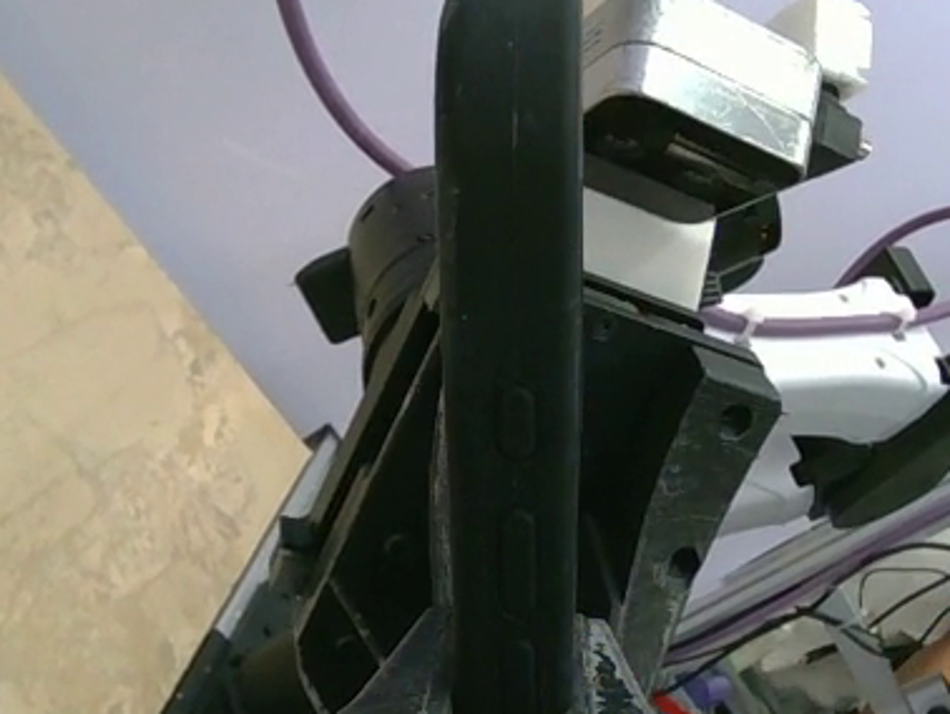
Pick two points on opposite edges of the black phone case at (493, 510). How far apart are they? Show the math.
Physical span ~ 1.2 cm
Edges: (448, 510), (576, 510)
Apparent span = 576 - 448 = 128 px
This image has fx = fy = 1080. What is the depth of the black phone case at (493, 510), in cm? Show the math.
Distance = focal length * physical span / apparent span = 1080 * 1.2 / 128 = 10.1 cm
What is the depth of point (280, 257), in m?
0.797
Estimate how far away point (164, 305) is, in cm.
75.5
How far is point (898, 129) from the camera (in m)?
0.744
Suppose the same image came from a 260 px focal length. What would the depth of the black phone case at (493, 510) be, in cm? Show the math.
Distance = focal length * physical span / apparent span = 260 * 1.2 / 128 = 2.4 cm
